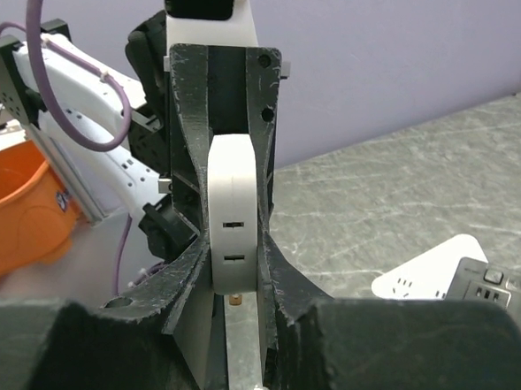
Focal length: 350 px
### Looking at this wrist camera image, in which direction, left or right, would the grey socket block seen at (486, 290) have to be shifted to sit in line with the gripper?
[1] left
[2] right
1

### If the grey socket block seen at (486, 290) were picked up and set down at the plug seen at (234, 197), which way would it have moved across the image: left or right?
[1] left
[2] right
1

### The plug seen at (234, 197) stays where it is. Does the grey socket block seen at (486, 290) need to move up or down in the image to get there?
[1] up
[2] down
1

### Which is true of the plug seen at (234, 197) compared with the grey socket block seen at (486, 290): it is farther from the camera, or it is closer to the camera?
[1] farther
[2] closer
2

